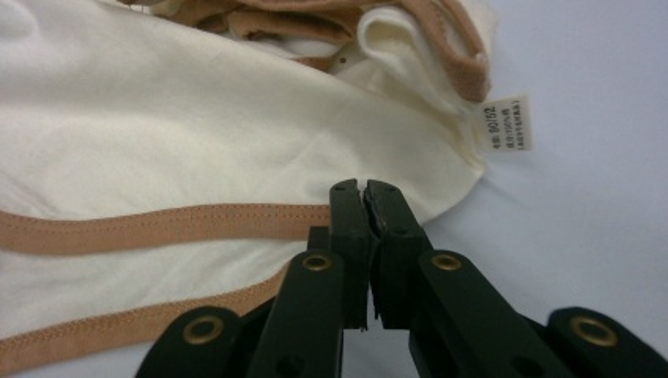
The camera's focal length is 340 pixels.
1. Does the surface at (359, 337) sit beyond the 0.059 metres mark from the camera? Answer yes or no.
yes
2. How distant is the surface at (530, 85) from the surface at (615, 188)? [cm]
I'd say 4.8 centimetres.
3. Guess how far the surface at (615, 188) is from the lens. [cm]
Approximately 12.1 centimetres.
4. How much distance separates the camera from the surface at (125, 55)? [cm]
The camera is 12.5 centimetres from the surface at (125, 55).
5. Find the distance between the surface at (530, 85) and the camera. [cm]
The camera is 13.4 centimetres from the surface at (530, 85).
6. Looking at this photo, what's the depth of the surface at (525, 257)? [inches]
Roughly 4.5 inches from the viewpoint.
